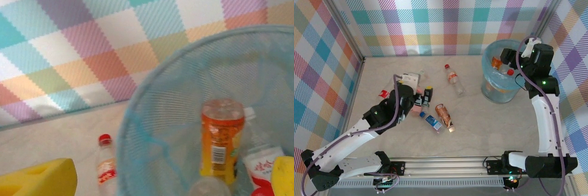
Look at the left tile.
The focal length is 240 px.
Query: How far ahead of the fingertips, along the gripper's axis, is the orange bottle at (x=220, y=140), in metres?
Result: 0.187 metres
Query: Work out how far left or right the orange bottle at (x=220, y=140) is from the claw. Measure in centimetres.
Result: right 6.8 centimetres
